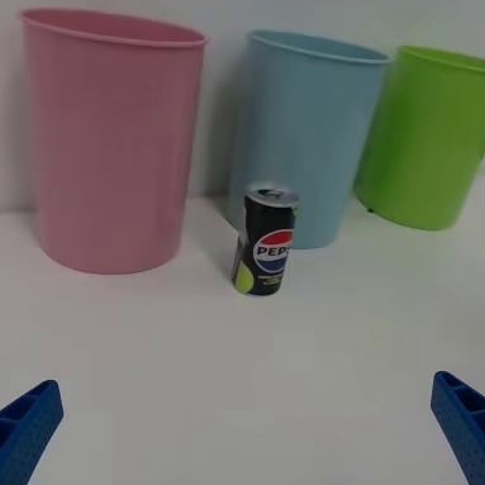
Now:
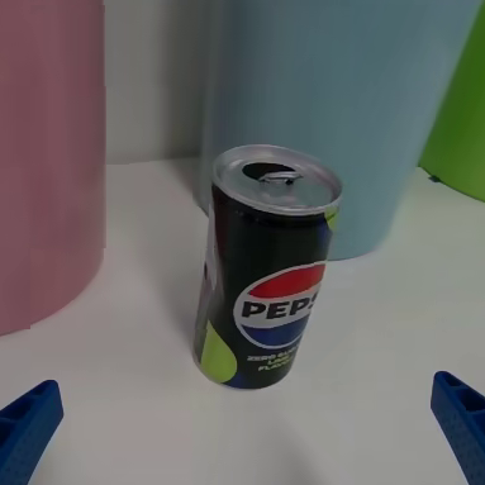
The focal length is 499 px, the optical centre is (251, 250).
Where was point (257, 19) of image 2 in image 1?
[263, 125]
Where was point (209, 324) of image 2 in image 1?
[241, 262]
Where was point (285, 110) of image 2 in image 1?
[276, 167]
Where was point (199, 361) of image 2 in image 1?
[234, 284]
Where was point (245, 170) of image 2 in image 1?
[258, 191]
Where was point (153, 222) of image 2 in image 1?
[203, 228]
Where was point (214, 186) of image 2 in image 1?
[245, 196]
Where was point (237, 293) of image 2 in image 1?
[255, 242]
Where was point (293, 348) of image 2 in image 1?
[279, 275]
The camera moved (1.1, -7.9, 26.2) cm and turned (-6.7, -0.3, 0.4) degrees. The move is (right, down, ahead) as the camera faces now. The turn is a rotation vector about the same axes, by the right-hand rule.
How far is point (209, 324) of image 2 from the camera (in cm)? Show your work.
Same point in image 1: (241, 262)
Lens distortion: small
With the camera's turn undone = (241, 262) rotated by (6.7, 0.3, -0.4) degrees = (243, 204)
Parallax in y = 204 - 324 = -120 px
Pixels from centre = 204 - 250 = -46 px
Depth = (focal length * move down - pixels from centre * move ahead) / parallax = (499 * (-7.9) - (-46) * 26.2) / (-120) = (-3942.1 - (-1205.2)) / (-120) = -2736.9 / (-120) = 22.8 cm
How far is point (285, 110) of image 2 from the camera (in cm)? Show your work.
Same point in image 1: (276, 167)
Lens distortion: small
With the camera's turn undone = (276, 167) rotated by (6.7, 0.3, -0.4) degrees = (279, 105)
Parallax in x = 279 - 285 = -6 px, too small to triangulate
Depth: about 27.1 cm
